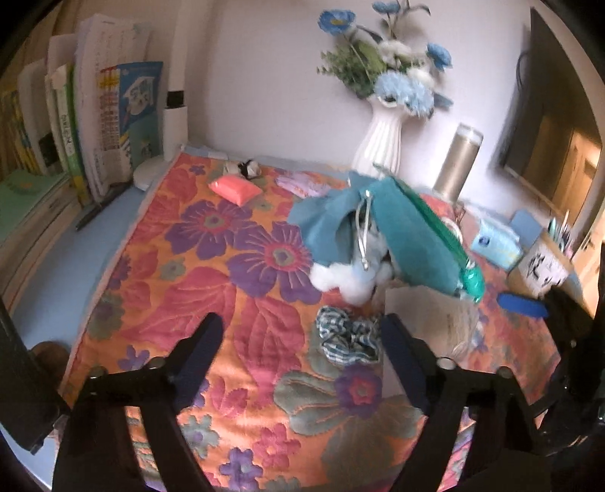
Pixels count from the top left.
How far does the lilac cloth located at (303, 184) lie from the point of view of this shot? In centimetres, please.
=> 32.4 cm
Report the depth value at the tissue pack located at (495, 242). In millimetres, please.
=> 295 mm
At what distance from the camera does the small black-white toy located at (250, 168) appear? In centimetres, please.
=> 32.8 cm
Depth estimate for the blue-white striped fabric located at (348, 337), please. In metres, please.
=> 0.146 m
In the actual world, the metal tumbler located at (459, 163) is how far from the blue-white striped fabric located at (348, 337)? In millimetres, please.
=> 515 mm
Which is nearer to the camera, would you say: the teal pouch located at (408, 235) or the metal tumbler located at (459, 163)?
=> The teal pouch
